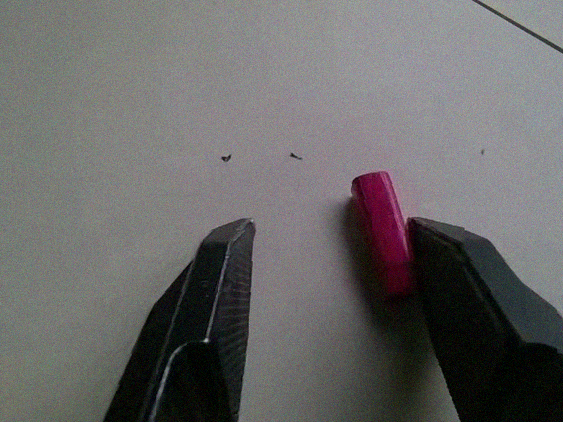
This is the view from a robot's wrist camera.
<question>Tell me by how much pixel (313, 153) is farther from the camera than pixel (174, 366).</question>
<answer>Looks like 2.7 inches.</answer>
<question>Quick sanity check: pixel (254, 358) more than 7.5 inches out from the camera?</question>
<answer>No</answer>
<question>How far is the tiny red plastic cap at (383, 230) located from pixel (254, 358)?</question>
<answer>Just about 1.8 inches.</answer>
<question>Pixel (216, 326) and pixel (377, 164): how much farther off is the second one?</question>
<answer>Looks like 2.3 inches.</answer>
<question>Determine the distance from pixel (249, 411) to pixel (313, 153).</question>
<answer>My estimate is 3.1 inches.</answer>
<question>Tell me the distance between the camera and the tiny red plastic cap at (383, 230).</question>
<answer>The tiny red plastic cap at (383, 230) sits about 3.9 inches away.</answer>
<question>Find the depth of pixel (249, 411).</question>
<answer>3.2 inches, roughly.</answer>
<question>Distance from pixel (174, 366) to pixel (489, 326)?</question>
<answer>Roughly 2.0 inches.</answer>
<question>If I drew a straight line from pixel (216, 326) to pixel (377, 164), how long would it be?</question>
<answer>roughly 3.1 inches</answer>
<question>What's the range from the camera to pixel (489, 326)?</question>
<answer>The camera is 2.4 inches from pixel (489, 326).</answer>
